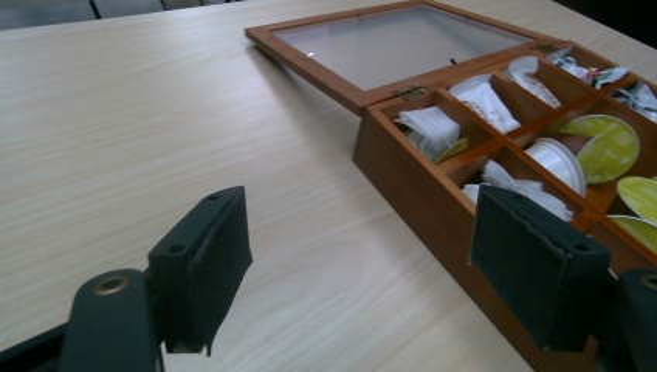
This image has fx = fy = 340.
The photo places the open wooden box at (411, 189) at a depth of 21cm.
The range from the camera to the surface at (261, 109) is 29cm.
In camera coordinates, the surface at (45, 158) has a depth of 22cm.
